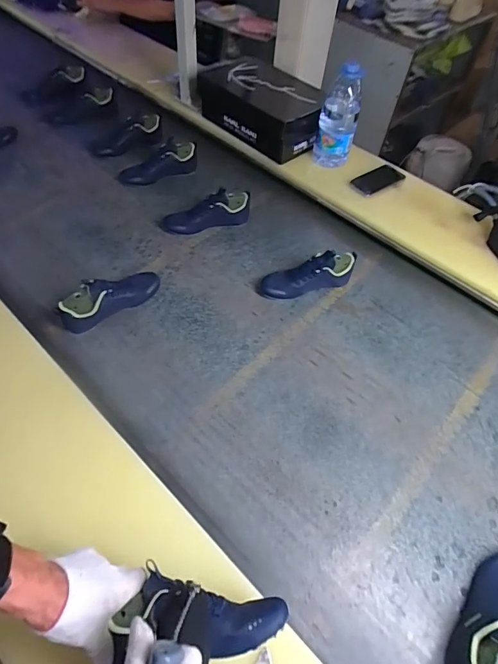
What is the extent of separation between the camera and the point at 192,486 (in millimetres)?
666

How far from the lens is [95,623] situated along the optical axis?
0.42 m

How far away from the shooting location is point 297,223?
1.07 m

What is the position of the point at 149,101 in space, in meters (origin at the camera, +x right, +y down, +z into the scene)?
(-0.322, -0.745, 1.295)

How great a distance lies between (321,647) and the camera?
55.2cm

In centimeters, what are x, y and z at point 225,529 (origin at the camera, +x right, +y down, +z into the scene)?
(-3.7, 30.8, 62.6)

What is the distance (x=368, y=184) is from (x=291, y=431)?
786mm

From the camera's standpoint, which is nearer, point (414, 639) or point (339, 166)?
point (414, 639)

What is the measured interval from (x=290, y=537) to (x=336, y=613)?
0.12 metres

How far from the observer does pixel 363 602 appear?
0.59 m

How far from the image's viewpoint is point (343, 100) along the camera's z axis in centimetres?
113.2

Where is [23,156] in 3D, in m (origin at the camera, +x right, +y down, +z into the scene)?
(-0.622, -0.484, 1.106)

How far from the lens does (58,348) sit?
2.642ft

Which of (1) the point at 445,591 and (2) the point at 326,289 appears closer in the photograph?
(1) the point at 445,591

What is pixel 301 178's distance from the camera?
3.870ft

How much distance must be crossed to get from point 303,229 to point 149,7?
1.15m

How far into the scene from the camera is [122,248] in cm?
98.1

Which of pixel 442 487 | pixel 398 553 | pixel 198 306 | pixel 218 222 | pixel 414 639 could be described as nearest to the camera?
pixel 414 639

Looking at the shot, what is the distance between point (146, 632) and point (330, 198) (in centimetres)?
107.4

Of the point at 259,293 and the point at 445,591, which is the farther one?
the point at 259,293

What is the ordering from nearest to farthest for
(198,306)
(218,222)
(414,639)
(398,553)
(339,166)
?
(414,639)
(398,553)
(198,306)
(218,222)
(339,166)

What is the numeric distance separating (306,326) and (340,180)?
550 millimetres

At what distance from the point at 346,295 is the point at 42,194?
0.82m
